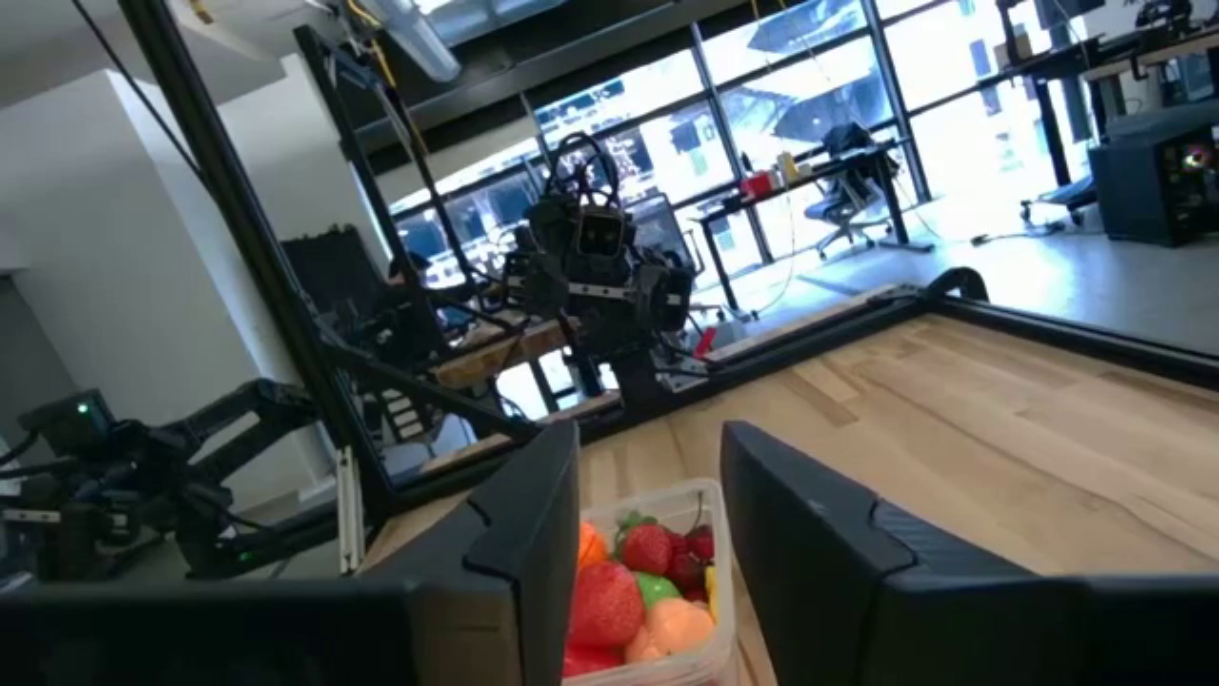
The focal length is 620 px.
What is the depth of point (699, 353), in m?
0.862
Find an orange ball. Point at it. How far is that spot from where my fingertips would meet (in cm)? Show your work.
Where the fingertips would meet: at (669, 447), depth: about 10.9 cm
Orange ball: at (679, 620), depth: about 32.1 cm
Ahead = object depth - fingertip depth = 32.1 - 10.9 = 21.2 cm
Right of the fingertips: about 2.6 cm
Down from the fingertips: about 12.6 cm
Total distance = sqrt(ahead^2 + right^2 + down^2) = sqrt(21.2^2 + 2.6^2 + 12.6^2) = 24.8 cm
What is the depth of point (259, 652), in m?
0.035
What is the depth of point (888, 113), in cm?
424.1
